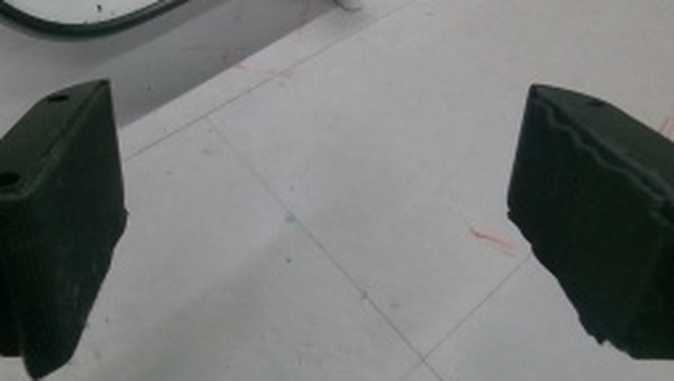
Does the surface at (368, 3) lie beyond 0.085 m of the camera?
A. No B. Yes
B.

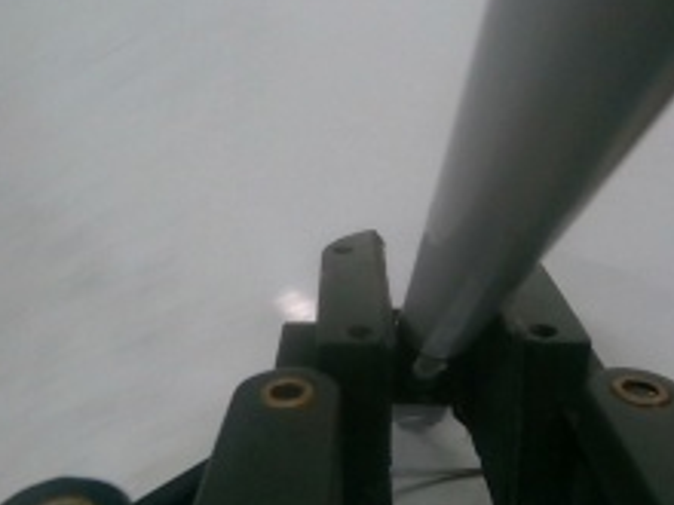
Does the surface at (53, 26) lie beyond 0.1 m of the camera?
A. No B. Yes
B.

